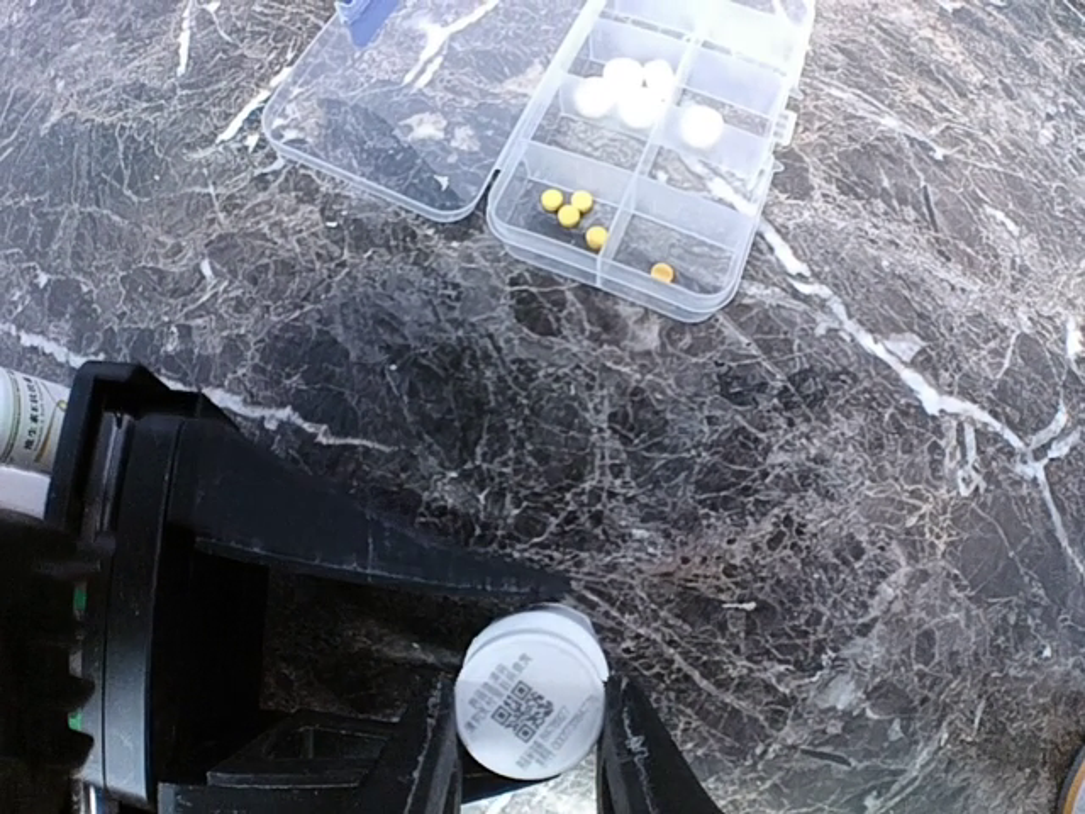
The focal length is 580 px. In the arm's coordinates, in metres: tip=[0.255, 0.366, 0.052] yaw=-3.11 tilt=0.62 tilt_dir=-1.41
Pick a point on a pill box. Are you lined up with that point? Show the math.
Pill box: pixel (412, 102)
Spot straight below the gripper: (528, 703)
Gap right in the image ≈ -0.040 m
Gap up in the image ≈ 0.160 m
Image right, in the arm's axes = (cos(yaw), sin(yaw)) = (cos(-3.11), sin(-3.11)) = (-1.000, -0.032)
Image up, in the arm's axes = (-sin(yaw), cos(yaw)) = (0.032, -1.000)
Move = gap right · image right + gap up · image up = -0.040 · (-1.000, -0.032) + 0.160 · (0.032, -1.000) = (0.045, -0.159) m
Target = tip + move = (0.255, 0.366) + (0.045, -0.159) = (0.300, 0.207) m
Distance to move = √(0.045² + (-0.159)²) = 0.165 m
Lined up (within 0.02 m)? 0.165 ≥ 0.02, so no
